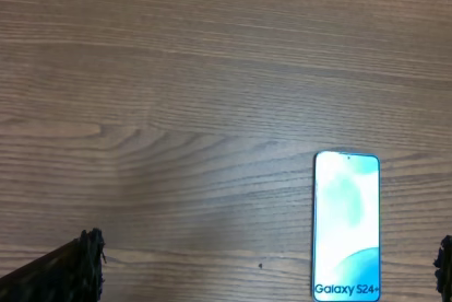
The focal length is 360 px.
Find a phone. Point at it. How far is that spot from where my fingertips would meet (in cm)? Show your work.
Where the fingertips would meet: at (270, 257), depth ≈ 9.5 cm
Phone: at (346, 171), depth ≈ 39.4 cm
Ahead = object depth - fingertip depth = 39.4 - 9.5 = 29.9 cm
Right of the fingertips ≈ 8.1 cm
Down from the fingertips ≈ 1.0 cm
Total distance = √(ahead² + right² + down²) = √(29.9² + 8.1² + 1.0²) = 31.0 cm
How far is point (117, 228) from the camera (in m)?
0.351
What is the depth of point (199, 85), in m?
0.393
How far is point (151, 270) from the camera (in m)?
0.349
